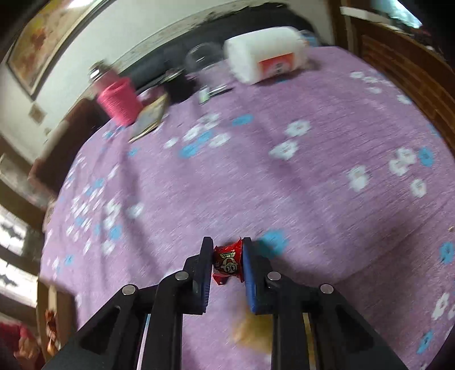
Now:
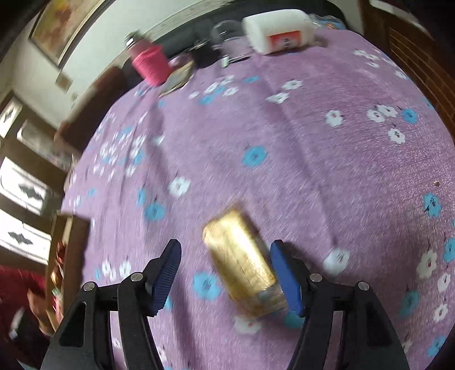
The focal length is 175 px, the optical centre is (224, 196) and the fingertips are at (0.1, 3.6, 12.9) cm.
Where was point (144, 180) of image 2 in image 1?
[127, 266]
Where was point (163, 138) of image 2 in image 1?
[141, 207]
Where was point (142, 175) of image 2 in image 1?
[124, 258]
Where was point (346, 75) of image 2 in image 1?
[354, 110]
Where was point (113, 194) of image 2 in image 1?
[95, 273]
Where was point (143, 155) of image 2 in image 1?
[120, 229]
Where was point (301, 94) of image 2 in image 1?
[312, 143]
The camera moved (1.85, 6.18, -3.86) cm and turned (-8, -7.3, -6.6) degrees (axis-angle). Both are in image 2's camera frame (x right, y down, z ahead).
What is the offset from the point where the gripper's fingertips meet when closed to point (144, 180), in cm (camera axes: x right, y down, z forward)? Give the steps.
Same point in image 1: (127, 266)
Lens distortion: too large to triangulate
Depth: about 20.3 cm
Right of the camera: about -10.2 cm
Down from the camera: about -2.0 cm
Offset = (right, down, depth) - fingertips = (-10.2, -2.0, 20.3) - (0.1, 3.6, 12.9) = (-10.3, -5.6, 7.4) cm
Between the fingers? no
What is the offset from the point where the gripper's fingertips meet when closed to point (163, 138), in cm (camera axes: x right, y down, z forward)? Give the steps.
Same point in image 1: (141, 207)
Lens distortion: too large to triangulate
Depth: about 24.1 cm
Right of the camera: about -9.3 cm
Down from the camera: about -8.8 cm
Offset = (right, down, depth) - fingertips = (-9.3, -8.8, 24.1) - (0.1, 3.6, 12.9) = (-9.4, -12.4, 11.2) cm
Between the fingers? no
